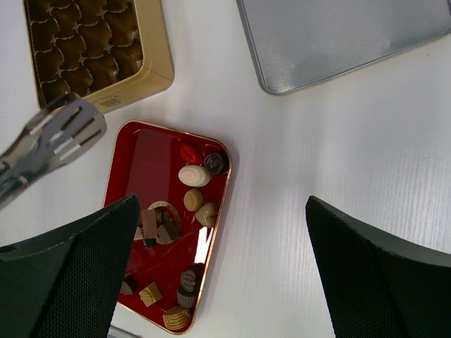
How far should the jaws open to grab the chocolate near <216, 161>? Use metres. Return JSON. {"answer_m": 0.027}
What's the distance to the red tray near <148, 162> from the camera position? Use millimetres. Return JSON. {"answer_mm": 362}
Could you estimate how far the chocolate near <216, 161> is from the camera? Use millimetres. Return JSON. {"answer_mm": 309}
